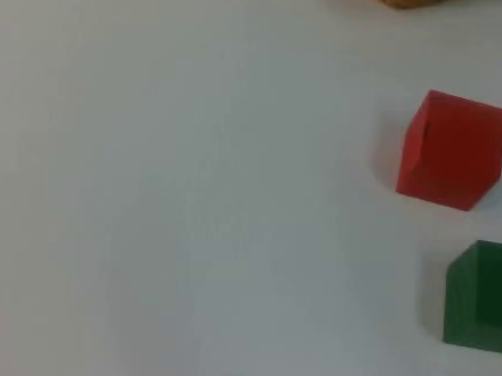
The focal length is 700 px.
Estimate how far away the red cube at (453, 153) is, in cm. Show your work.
Actual span ≈ 6.6 cm
Opposite edges: (440, 204), (467, 100)
Apparent span = √((467 − 440)² + (204 − 100)²) = 107 px
Distance from the camera = focal length × actual span / apparent span = 700 × 6.6 / 107 = 43.2 cm
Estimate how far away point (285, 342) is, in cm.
40.5
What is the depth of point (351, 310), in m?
0.417
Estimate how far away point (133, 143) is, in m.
0.439
